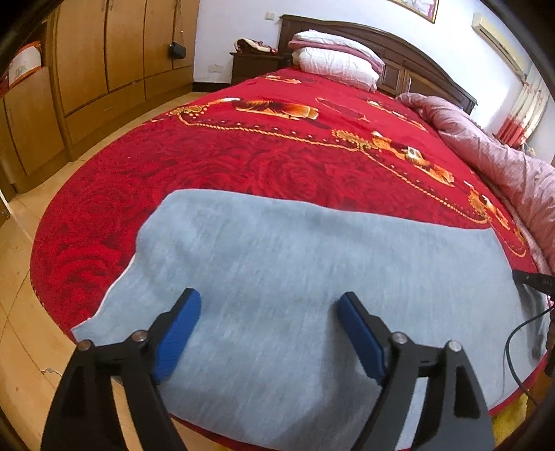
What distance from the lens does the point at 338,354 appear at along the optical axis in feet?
0.316

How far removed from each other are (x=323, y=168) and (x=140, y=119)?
1785 millimetres

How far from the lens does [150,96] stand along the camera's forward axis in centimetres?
133.6

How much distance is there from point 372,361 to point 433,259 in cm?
12.4

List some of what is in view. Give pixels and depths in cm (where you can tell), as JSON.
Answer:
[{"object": "black cable", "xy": [507, 348]}, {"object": "bunched pink quilt", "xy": [503, 163]}, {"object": "red blanket", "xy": [243, 156], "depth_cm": 19.9}]

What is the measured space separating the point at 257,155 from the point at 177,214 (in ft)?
0.353

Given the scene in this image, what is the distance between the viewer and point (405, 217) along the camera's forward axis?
175 mm

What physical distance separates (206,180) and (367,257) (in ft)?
0.456

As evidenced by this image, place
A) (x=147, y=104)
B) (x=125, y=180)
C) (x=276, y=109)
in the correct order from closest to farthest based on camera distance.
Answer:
(x=125, y=180) < (x=276, y=109) < (x=147, y=104)

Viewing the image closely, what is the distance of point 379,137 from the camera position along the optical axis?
1.059ft

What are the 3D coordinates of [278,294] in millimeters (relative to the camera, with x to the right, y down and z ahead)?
(6, 32, 113)

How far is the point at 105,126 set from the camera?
1039 millimetres

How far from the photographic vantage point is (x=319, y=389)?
0.085m

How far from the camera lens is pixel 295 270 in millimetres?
123

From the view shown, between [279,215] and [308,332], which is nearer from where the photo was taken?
[308,332]

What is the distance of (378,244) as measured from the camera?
0.458ft

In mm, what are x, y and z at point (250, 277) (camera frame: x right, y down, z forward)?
(-10, 22, 118)

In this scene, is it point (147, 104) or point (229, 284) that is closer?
point (229, 284)
